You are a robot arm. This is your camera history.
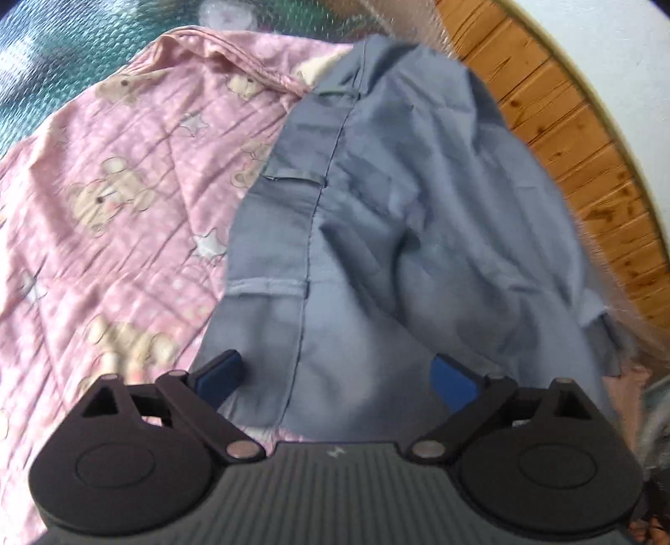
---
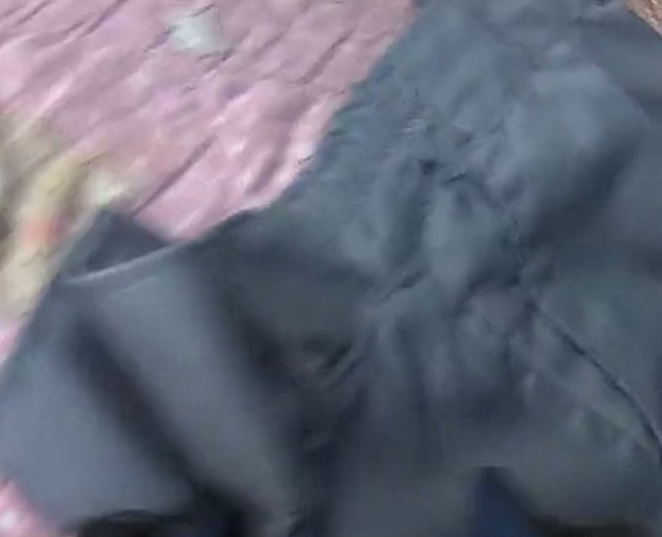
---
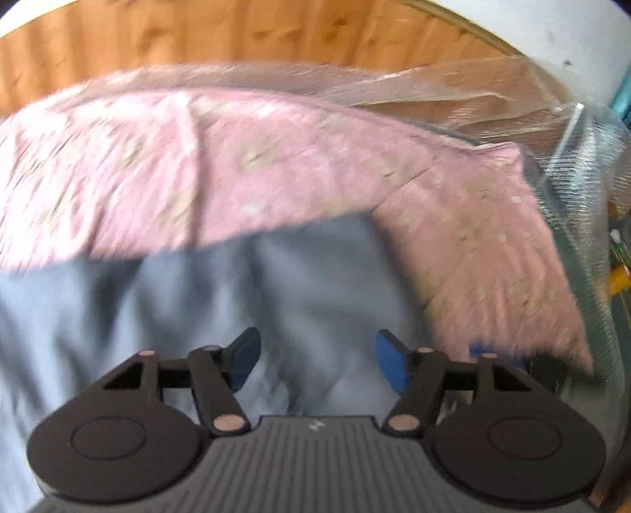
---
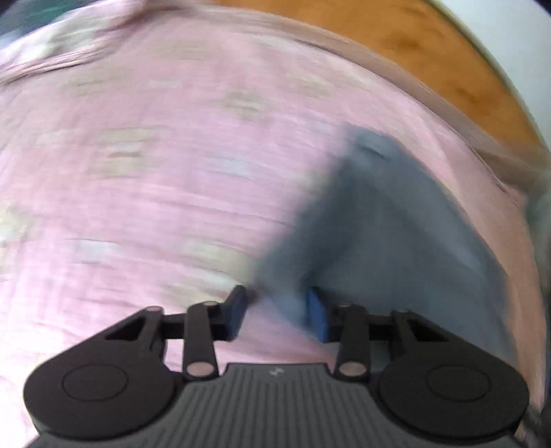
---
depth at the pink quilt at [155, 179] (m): 0.166
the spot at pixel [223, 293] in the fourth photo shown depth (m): 0.157
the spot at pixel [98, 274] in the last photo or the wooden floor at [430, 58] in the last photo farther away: wooden floor at [430, 58] in the last photo
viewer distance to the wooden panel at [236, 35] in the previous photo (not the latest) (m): 0.259
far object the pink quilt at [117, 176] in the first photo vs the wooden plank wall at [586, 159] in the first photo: wooden plank wall
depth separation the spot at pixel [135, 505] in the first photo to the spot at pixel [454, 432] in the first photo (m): 0.029
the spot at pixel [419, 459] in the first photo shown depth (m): 0.056
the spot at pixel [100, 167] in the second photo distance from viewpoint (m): 0.194
